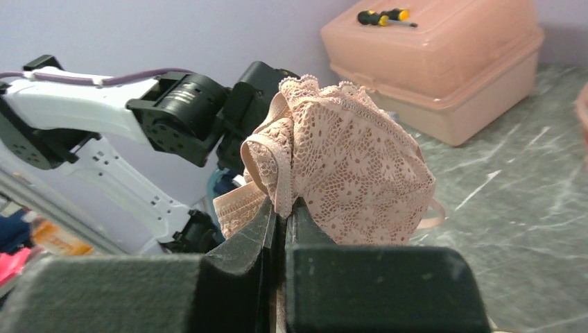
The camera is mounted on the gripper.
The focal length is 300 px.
In this image, the depth of point (41, 94) is roughly 32.0 centimeters.
Of the two, point (492, 272) and point (302, 230), the farther is point (492, 272).
Relative to the camera, point (391, 130) sits at a depth of 15.2 centimeters.
In this image, the depth of point (348, 30) is roughly 62.8 centimeters.
Measured from the camera, point (73, 277) is 3.2 centimeters away.
Between point (492, 272) and point (391, 130), the distance is 33.0 centimeters.
In this image, the depth of point (120, 100) is roughly 29.0 centimeters.
